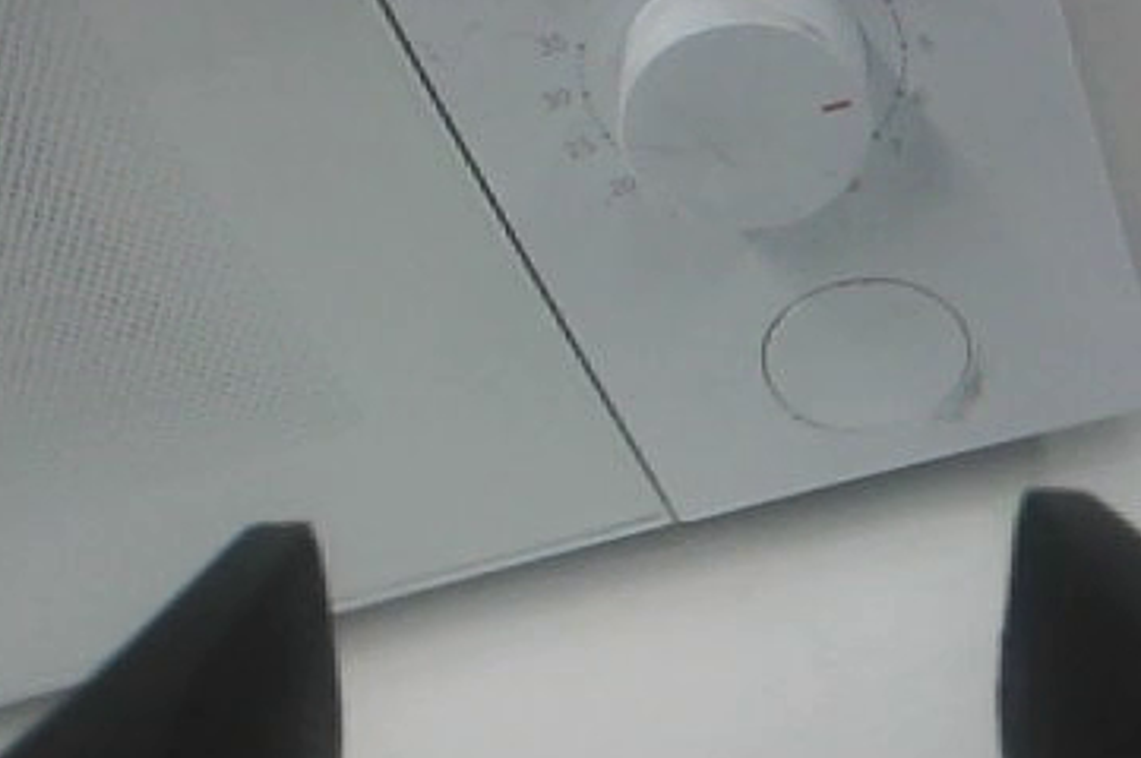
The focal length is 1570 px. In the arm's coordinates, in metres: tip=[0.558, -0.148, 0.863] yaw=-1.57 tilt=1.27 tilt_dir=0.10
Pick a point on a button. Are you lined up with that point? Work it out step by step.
Button: pixel (864, 358)
Going straight down, the gripper lands: below the picture
Gap right in the picture ≈ 0.014 m
Gap up in the picture ≈ 0.117 m
Picture right, in the arm's axes = (cos(yaw), sin(yaw)) = (cos(-1.57), sin(-1.57)) = (0.001, -1.000)
Picture up, in the arm's axes = (-sin(yaw), cos(yaw)) = (1.000, 0.001)
Move = gap right · picture right + gap up · picture up = 0.014 · (0.001, -1.000) + 0.117 · (1.000, 0.001) = (0.117, -0.014) m
New position = tip + move = (0.558, -0.148) + (0.117, -0.014) = (0.675, -0.162) m
Distance to move = √(0.117² + (-0.014)²) = 0.118 m
Lined up (within 0.02 m)? 0.118 ≥ 0.02, so no
